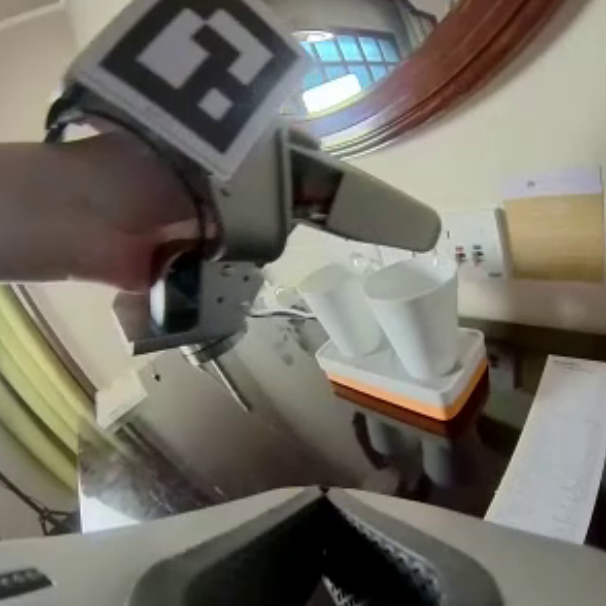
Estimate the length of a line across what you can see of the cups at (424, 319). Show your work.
Physical size ≈ 6.5 cm
Edge pixels: (377, 321), (455, 318)
Size in pixels = √((455 − 377)² + (321 − 318)²) = 78 px
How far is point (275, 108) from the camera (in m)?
0.094
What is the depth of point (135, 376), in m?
0.643
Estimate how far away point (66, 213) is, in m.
0.090
